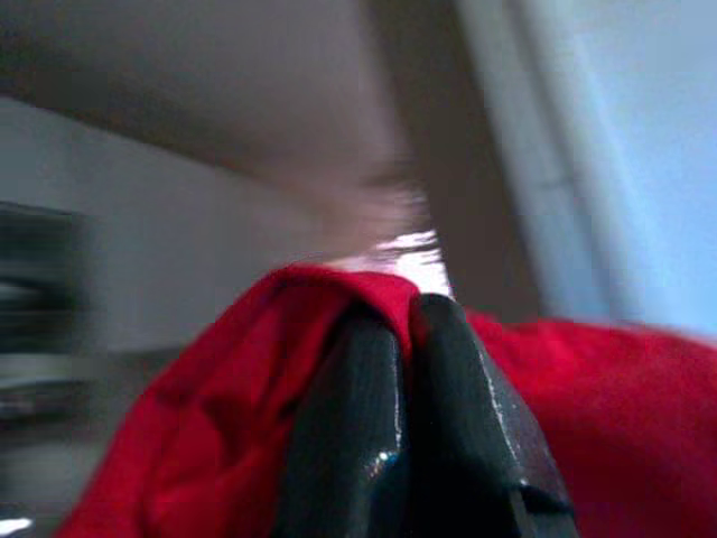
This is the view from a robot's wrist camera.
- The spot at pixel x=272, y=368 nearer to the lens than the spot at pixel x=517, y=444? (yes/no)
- no
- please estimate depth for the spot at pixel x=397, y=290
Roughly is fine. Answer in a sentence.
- The estimated depth of the spot at pixel x=397, y=290 from the camera is 9 cm.
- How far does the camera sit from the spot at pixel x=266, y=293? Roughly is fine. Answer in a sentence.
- From the lens, the spot at pixel x=266, y=293 is about 10 cm away.
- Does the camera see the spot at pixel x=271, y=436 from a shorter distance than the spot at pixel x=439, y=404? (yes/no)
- no
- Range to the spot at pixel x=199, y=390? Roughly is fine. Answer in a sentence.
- The spot at pixel x=199, y=390 lies at roughly 9 cm from the camera.
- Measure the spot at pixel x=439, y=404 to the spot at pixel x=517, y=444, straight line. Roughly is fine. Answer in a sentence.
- The direct distance between the spot at pixel x=439, y=404 and the spot at pixel x=517, y=444 works out to 1 cm.
